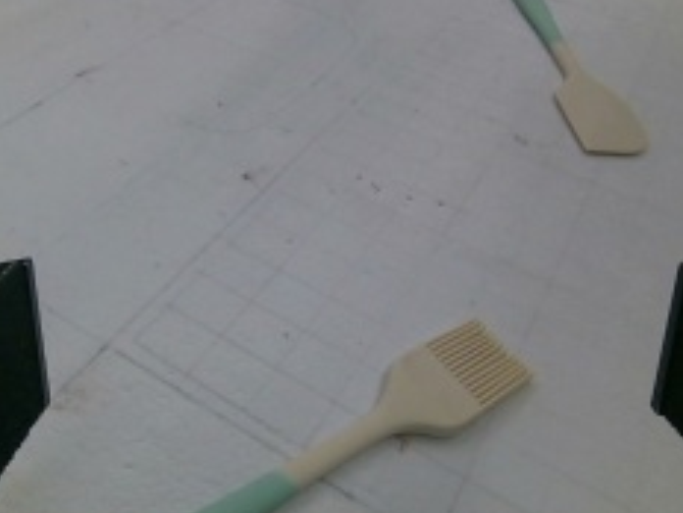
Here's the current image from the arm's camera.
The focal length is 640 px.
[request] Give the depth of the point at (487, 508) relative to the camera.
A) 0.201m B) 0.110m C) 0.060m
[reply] A) 0.201m
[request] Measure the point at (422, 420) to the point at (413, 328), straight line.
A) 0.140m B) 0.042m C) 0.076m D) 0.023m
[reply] B) 0.042m
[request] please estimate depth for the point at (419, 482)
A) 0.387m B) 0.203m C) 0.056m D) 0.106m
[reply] B) 0.203m
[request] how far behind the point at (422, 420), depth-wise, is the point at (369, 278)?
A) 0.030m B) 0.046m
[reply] B) 0.046m
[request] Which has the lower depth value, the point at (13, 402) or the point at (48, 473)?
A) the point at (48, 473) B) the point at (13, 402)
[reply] B) the point at (13, 402)
